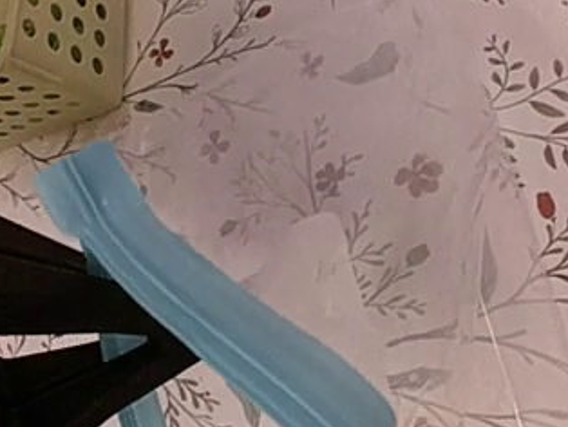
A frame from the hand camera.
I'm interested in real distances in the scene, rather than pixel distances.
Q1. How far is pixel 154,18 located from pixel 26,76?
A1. They're about 8 cm apart.

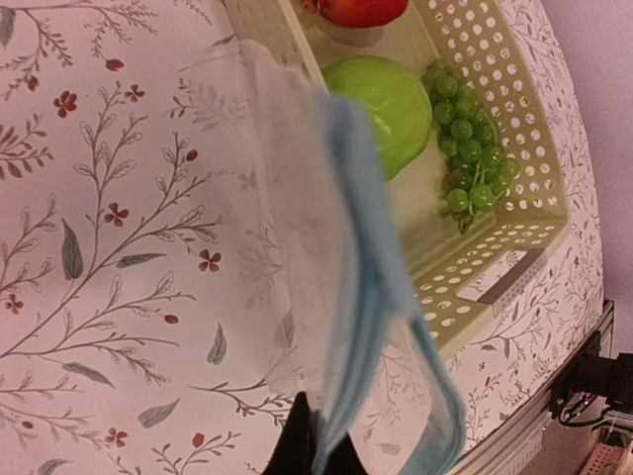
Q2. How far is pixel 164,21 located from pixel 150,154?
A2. They're about 10 cm apart.

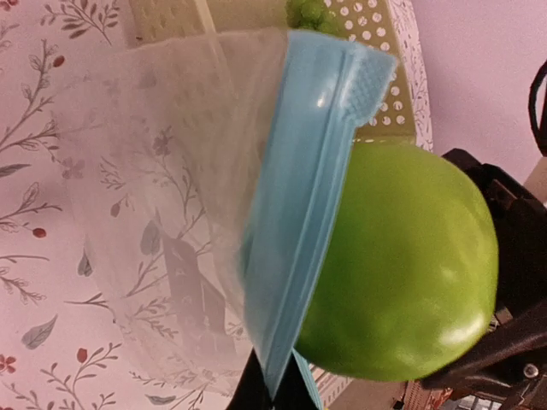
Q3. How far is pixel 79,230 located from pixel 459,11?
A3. They're about 74 cm apart.

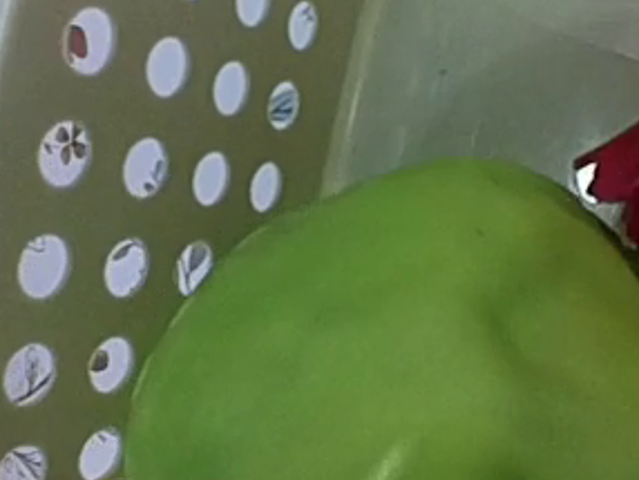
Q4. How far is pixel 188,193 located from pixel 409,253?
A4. They're about 5 cm apart.

